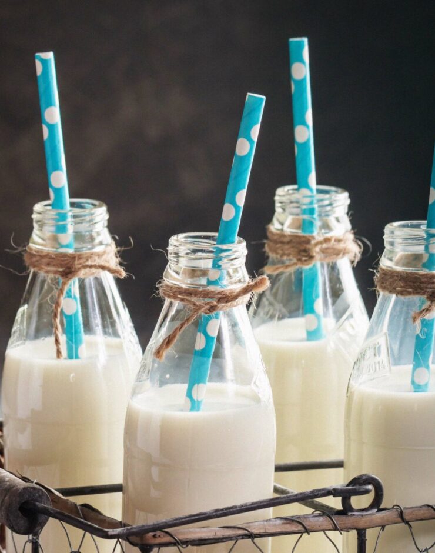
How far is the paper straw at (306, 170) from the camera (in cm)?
82.2
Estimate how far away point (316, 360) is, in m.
0.816
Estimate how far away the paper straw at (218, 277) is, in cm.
72.0
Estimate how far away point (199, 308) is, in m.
0.726
